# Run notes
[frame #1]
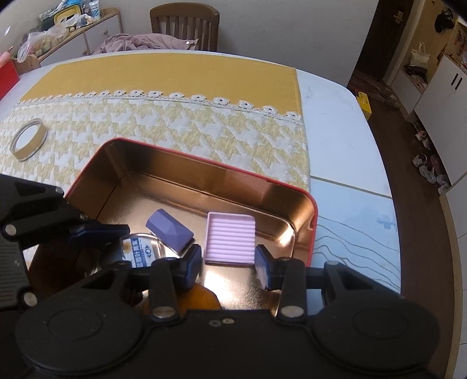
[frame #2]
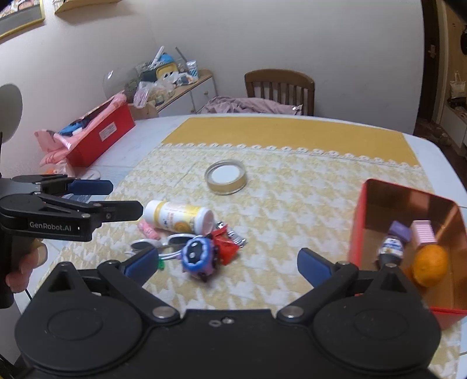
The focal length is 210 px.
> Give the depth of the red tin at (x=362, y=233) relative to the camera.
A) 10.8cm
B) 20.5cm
B)
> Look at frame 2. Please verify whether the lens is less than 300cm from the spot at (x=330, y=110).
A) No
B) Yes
B)
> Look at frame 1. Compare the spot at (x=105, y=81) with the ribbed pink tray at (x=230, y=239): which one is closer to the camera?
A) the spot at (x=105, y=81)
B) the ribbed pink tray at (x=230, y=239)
B)
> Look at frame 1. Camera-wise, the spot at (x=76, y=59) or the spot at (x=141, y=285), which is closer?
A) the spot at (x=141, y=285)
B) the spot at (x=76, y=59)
A)
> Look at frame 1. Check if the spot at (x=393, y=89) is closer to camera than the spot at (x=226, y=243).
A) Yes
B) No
B)
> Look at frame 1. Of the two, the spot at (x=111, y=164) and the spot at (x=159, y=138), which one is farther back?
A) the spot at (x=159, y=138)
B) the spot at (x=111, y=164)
A)
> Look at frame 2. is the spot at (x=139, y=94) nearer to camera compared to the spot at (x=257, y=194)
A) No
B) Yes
A)
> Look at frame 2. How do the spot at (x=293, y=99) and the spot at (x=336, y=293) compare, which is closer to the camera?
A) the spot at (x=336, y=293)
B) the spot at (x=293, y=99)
A)
